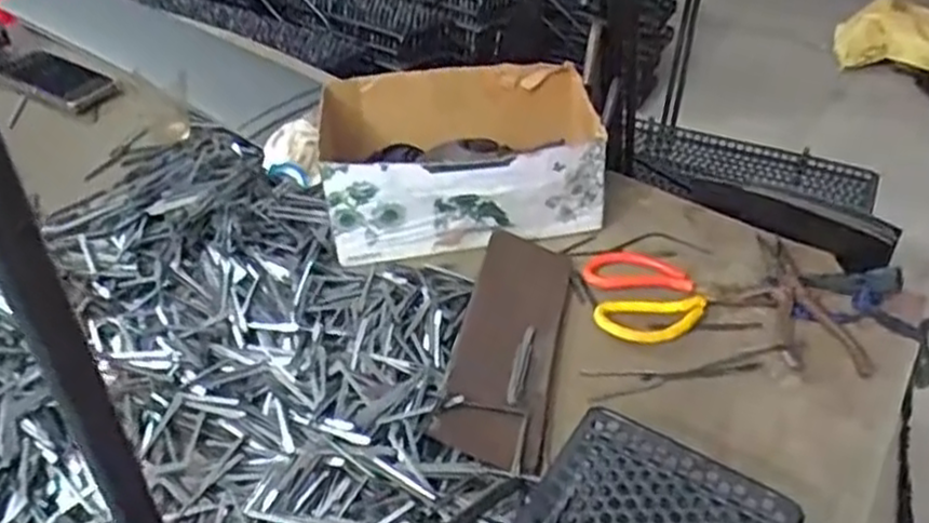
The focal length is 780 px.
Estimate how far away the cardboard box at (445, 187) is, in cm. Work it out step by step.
Edge pixels: (320, 173), (606, 132)
Physical size parallel to the image plane ≈ 31.1 cm
Size in pixels = √((606 − 320)² + (173 − 132)²) = 289 px
Distance from the camera = focal length × physical size / size in pixels = 780 × 31.1 / 289 = 83.9 cm
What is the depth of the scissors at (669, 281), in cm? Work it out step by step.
Edge pixels: (587, 261), (750, 305)
Physical size parallel to the image plane ≈ 15.9 cm
Size in pixels = √((750 − 587)² + (305 − 261)²) = 169 px
Distance from the camera = focal length × physical size / size in pixels = 780 × 15.9 / 169 = 73.4 cm
